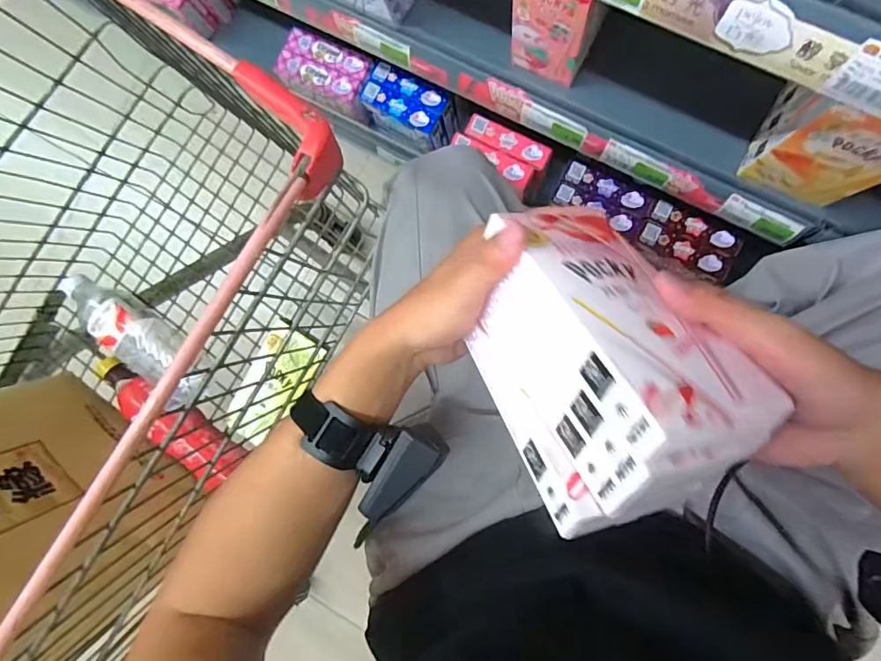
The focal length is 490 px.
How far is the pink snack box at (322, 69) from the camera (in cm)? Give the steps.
Opposite edges: (274, 69), (364, 109)
True size ~ 16.4 cm
Size in pixels = sqrt((364 - 274)**2 + (109 - 69)**2) = 98 px
Distance from the camera = focal length * true size / size in pixels = 490 * 16.4 / 98 = 82.0 cm
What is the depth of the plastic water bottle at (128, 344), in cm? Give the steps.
Opposite edges: (66, 277), (196, 398)
True size ~ 22.3 cm
Size in pixels = sqrt((196 - 66)**2 + (398 - 277)**2) = 178 px
Distance from the camera = focal length * true size / size in pixels = 490 * 22.3 / 178 = 61.4 cm
